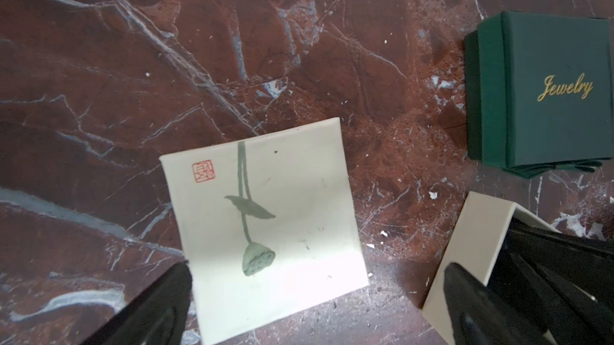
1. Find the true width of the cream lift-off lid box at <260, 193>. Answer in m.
0.084 m
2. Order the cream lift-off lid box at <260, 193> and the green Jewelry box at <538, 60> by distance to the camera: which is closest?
The cream lift-off lid box
